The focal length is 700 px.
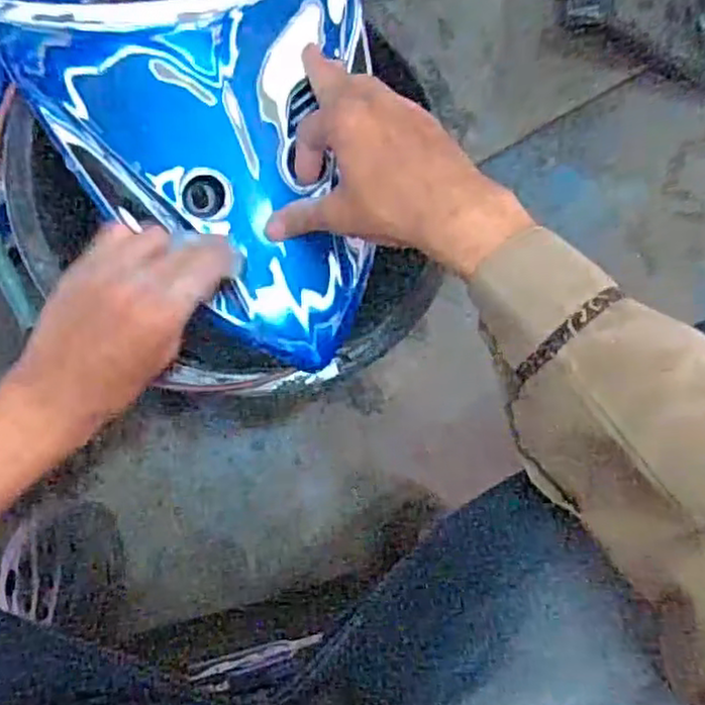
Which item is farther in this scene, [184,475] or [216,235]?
[184,475]

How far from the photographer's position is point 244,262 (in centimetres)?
46.8

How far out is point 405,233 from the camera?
389 mm

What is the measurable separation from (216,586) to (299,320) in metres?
0.382

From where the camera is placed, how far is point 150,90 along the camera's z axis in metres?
0.462

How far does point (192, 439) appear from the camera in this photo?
73.7 centimetres

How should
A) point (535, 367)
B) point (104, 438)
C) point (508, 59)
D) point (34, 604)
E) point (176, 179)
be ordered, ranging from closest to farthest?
point (535, 367) → point (176, 179) → point (34, 604) → point (104, 438) → point (508, 59)

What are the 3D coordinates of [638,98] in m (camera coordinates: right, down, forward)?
(0.316, -0.284, 0.836)

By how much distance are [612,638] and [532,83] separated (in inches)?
25.83

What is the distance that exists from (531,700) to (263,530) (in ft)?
1.333

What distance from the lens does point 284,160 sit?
1.549ft

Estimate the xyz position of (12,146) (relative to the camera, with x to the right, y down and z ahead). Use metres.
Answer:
(-0.242, -0.145, 0.480)

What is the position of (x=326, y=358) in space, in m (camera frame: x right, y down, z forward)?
(-0.020, 0.004, 0.484)

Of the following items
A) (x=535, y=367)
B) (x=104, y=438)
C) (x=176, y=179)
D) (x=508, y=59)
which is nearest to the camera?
(x=535, y=367)

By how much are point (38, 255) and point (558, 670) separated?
41.6cm

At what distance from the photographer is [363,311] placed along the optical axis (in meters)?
0.490

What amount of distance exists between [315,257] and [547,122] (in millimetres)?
499

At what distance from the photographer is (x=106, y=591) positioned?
676 mm

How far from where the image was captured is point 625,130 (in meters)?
0.850

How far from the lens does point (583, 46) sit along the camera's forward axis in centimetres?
82.3

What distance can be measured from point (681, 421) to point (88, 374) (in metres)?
0.298

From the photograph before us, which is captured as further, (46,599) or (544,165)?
(544,165)

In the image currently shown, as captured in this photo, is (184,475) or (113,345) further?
(184,475)
